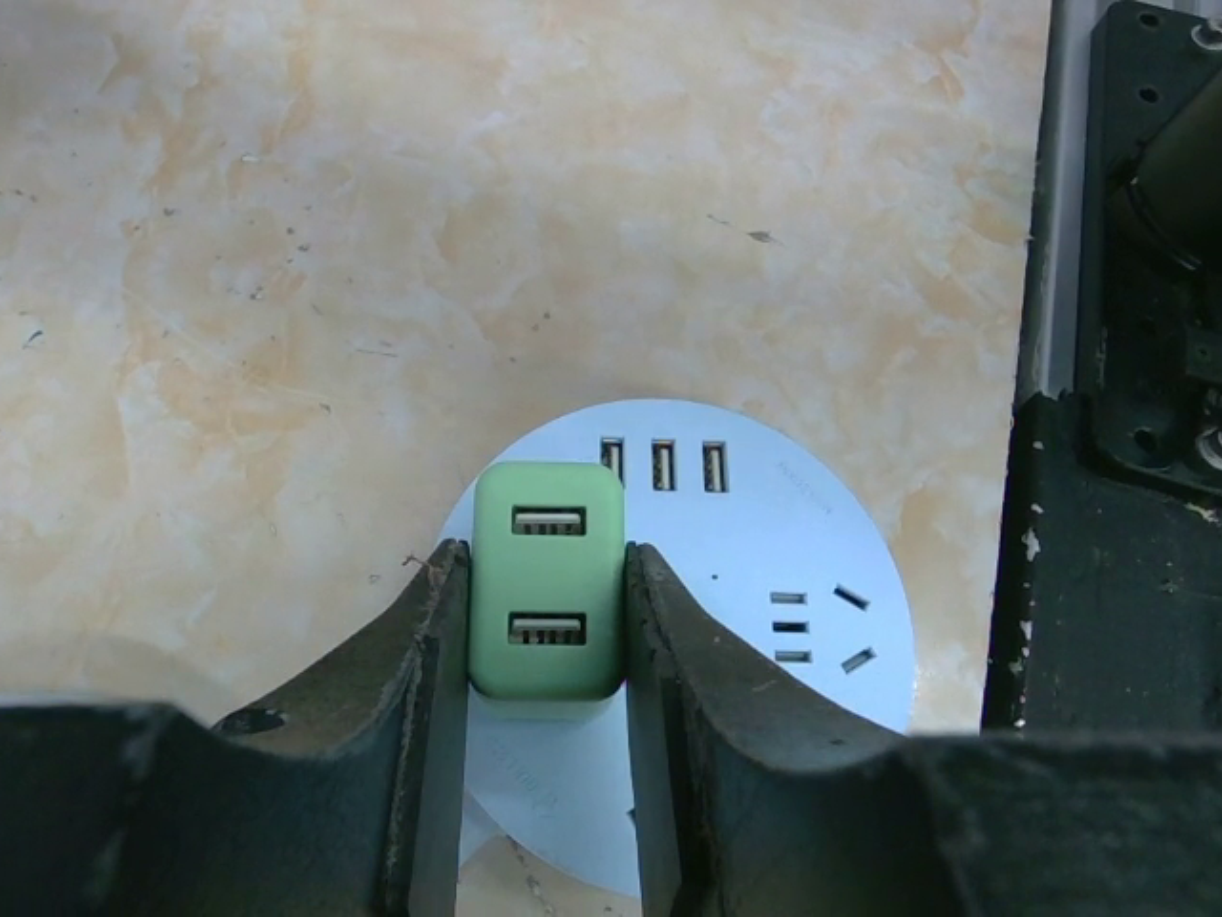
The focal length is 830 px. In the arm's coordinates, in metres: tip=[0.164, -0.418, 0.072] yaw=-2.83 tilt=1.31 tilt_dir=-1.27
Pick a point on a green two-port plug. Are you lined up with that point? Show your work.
Green two-port plug: pixel (550, 505)
Going straight down, the gripper lands at: (549, 565)
Offset right in the image ~ 0.000 m
Offset up in the image ~ 0.006 m
Image right, in the arm's axes = (cos(yaw), sin(yaw)) = (cos(-2.83), sin(-2.83)) = (-0.952, -0.307)
Image up, in the arm's axes = (-sin(yaw), cos(yaw)) = (0.307, -0.952)
Move = offset right * image right + offset up * image up = 0.000 * (-0.952, -0.307) + 0.006 * (0.307, -0.952) = (0.002, -0.006) m
Goal = tip + move = (0.164, -0.418) + (0.002, -0.006) = (0.166, -0.424) m
Distance to move = sqrt(0.002**2 + (-0.006)**2) = 0.006 m
Lined up (within 0.02 m)? 0.006 < 0.02, so yes
